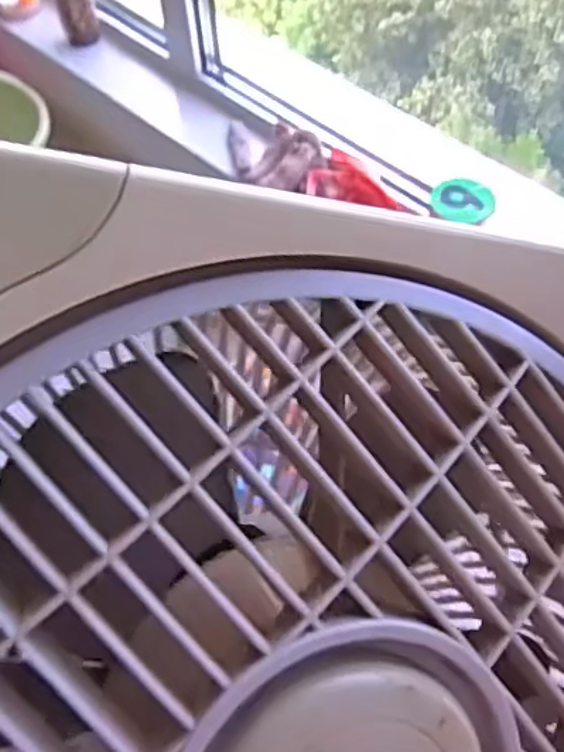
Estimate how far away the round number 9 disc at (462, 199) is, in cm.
105.7
